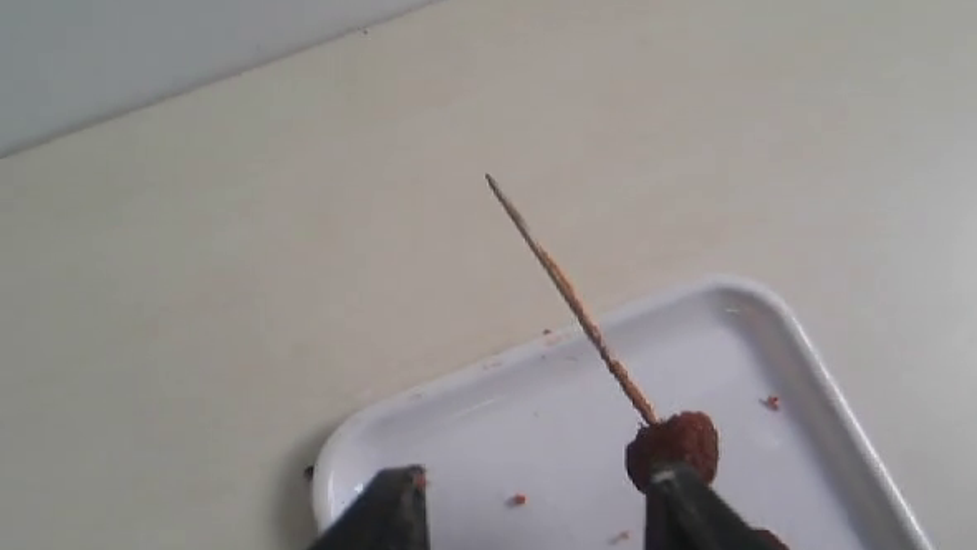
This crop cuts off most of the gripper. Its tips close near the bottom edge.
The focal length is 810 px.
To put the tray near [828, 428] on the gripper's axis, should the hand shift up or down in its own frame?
down
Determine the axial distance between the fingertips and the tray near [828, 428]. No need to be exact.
approx. 18 cm
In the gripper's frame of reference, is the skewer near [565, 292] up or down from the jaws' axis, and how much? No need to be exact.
down by 4 cm
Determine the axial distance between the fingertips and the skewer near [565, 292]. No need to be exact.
approx. 21 cm
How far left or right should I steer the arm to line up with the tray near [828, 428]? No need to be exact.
right by 12 cm
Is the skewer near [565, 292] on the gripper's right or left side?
right
